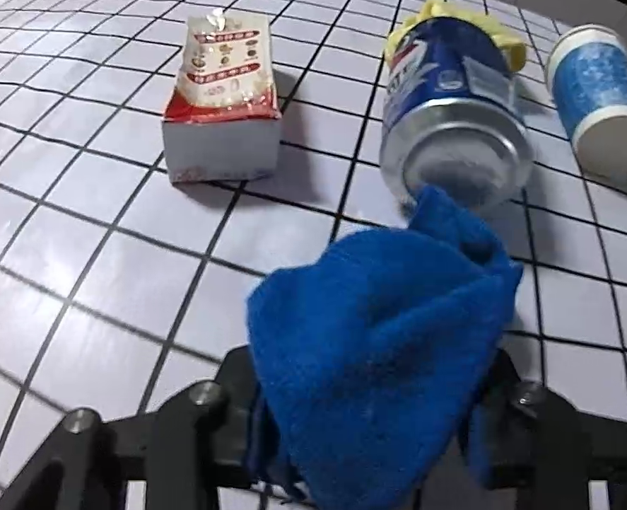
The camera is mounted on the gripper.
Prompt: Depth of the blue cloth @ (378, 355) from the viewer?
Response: roughly 0.079 metres

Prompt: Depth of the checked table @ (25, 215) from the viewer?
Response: roughly 0.168 metres

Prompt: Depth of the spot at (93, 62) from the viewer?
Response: roughly 0.245 metres

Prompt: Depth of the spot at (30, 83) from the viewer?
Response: roughly 0.227 metres

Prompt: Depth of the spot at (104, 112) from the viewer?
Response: roughly 0.214 metres

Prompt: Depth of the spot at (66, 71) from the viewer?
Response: roughly 0.238 metres

